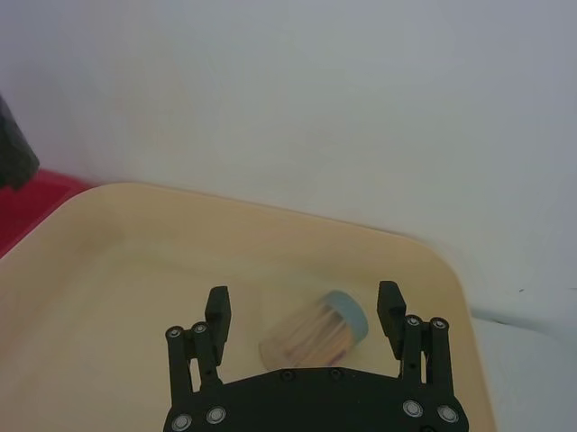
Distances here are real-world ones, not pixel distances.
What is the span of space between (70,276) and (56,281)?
0.016m

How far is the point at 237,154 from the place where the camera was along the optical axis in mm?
311

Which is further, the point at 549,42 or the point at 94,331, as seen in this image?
the point at 94,331

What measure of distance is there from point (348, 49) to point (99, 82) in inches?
8.08

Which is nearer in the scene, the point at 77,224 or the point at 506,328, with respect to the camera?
the point at 77,224

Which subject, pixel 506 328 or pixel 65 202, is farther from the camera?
pixel 506 328

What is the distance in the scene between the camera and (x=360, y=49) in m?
0.236

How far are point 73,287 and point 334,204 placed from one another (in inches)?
9.89

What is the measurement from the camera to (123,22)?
256 mm

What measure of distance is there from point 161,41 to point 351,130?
0.156 meters

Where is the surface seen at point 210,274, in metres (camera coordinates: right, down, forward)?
(-0.080, 0.059, 0.358)

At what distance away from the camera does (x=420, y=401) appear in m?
0.101

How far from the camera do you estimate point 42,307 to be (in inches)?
11.65

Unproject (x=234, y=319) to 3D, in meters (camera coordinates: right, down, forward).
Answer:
(-0.050, 0.094, 0.324)

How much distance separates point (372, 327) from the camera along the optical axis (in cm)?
33.2

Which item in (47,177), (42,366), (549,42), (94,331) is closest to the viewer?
(549,42)

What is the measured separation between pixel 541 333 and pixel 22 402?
1.547 ft

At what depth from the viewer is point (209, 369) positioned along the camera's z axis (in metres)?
0.130

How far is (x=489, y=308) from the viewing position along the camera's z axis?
1.211 feet

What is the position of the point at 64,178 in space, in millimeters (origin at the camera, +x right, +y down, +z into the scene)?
(-221, -37, 344)

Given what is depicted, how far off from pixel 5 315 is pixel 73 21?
22.6cm

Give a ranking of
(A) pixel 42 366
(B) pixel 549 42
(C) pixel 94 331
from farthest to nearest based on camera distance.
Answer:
1. (C) pixel 94 331
2. (A) pixel 42 366
3. (B) pixel 549 42

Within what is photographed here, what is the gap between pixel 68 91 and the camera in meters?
0.304
